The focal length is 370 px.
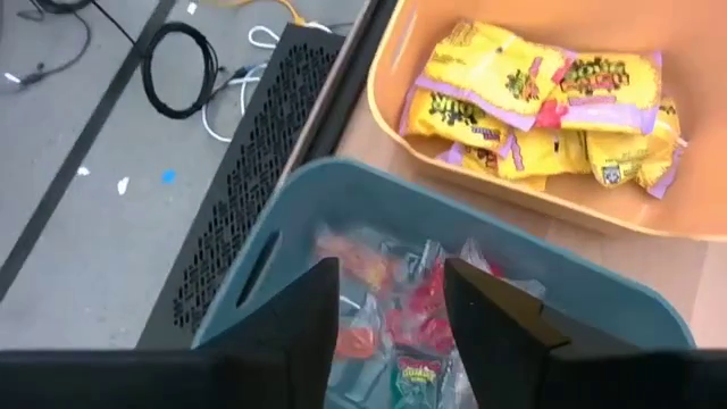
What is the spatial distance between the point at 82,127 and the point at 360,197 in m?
1.575

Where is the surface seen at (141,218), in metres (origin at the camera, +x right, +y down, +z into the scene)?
(-0.757, 0.035, 1.229)

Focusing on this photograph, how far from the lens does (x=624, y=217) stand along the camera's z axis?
0.235 m

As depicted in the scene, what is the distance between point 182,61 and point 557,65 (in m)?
1.397

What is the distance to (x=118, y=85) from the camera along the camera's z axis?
54.24 inches

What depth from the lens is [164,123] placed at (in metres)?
1.311

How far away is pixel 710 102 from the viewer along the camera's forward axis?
0.224 meters

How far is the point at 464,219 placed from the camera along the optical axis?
181 millimetres

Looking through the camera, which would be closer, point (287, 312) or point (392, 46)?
point (287, 312)

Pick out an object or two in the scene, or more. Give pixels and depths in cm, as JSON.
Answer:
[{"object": "teal bin", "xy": [285, 232], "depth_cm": 20.3}]

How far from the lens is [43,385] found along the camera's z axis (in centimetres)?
3.6

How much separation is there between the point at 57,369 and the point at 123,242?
141.8 centimetres

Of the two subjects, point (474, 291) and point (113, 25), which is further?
point (113, 25)

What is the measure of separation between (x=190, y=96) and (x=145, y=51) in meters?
0.265

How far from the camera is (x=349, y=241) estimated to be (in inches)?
9.44

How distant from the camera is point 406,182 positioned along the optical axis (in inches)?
7.03

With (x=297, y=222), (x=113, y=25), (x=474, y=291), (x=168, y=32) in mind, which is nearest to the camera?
(x=474, y=291)

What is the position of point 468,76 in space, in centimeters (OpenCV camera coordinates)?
(6.5, -8.4, 23.4)
